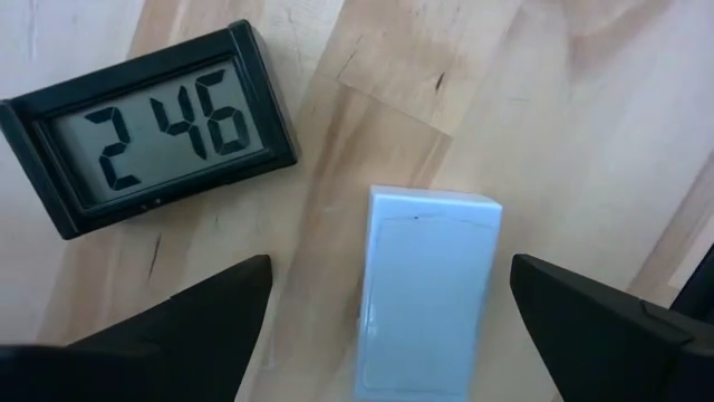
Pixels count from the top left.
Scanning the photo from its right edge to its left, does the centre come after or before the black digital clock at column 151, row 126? before
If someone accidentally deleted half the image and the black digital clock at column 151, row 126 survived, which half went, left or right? right
